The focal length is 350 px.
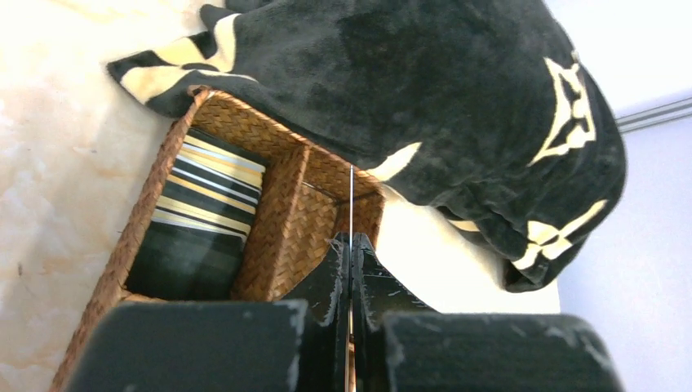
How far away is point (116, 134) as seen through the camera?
274 mm

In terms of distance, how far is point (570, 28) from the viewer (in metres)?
0.54

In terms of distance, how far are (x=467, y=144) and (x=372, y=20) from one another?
152 mm

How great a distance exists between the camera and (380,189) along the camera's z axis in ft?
1.13

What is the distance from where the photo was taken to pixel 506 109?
32.8cm

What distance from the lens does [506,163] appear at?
37.7 centimetres

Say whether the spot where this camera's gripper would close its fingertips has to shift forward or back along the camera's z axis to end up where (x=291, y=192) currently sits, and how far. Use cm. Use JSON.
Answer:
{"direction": "forward", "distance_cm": 13.6}

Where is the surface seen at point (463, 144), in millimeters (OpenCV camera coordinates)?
(109, -50, 346)

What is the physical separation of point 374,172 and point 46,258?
0.27 meters

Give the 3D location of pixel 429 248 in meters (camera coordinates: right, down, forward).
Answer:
(0.111, 0.075, 0.505)

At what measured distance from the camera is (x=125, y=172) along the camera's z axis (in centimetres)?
27.3

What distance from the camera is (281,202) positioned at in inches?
11.55

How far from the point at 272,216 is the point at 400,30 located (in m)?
0.18

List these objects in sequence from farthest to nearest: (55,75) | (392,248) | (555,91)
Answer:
(392,248)
(555,91)
(55,75)

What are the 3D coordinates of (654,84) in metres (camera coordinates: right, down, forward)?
(0.564, -0.208, 0.650)

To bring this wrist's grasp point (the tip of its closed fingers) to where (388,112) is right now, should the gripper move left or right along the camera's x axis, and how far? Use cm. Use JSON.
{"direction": "right", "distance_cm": 3.1}

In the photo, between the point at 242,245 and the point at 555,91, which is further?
the point at 555,91

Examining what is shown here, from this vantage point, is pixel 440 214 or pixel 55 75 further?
pixel 440 214

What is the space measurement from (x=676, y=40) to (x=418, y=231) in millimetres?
507

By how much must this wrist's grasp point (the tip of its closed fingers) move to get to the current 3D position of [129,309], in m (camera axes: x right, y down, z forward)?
(-0.022, -0.008, -0.115)

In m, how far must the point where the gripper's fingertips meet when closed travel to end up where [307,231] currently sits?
0.23

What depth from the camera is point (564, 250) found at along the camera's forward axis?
537mm

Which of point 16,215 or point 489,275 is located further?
point 489,275

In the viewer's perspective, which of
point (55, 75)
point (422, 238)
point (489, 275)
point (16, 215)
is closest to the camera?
point (16, 215)

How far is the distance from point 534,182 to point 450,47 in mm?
212

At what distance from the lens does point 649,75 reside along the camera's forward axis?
2.044 ft

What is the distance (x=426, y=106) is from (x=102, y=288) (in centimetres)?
27.5
